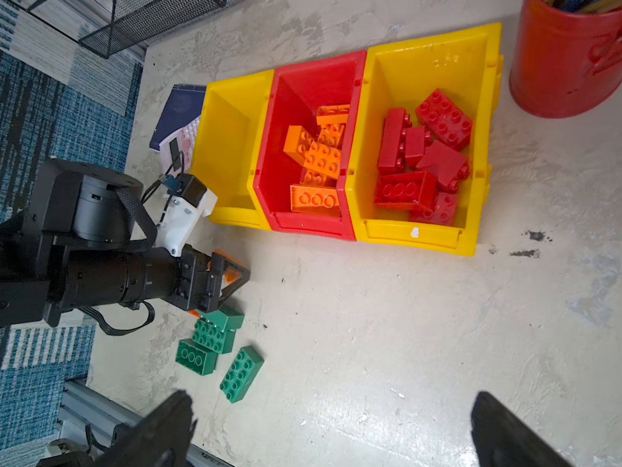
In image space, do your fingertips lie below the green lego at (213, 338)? Yes.
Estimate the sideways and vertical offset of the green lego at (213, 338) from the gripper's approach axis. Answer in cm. The alignment correction needed for the green lego at (213, 338) in the gripper's frame is 16.7 cm left and 20.3 cm down.
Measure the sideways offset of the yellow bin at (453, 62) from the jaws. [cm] Around 12.0 cm right.
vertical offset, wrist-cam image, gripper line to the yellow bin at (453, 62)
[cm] Nudge it 11.5 cm up.
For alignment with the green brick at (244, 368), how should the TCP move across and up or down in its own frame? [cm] The in-plane displacement from the gripper axis to the green brick at (244, 368) amounts to 11.2 cm left and 21.1 cm down.
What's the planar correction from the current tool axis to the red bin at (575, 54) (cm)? Needs 18.1 cm right and 11.4 cm up to point at the red bin at (575, 54).
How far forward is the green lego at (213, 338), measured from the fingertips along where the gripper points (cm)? About 25.6 cm, forward only.
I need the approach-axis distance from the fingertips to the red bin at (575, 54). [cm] 18.4 cm forward.
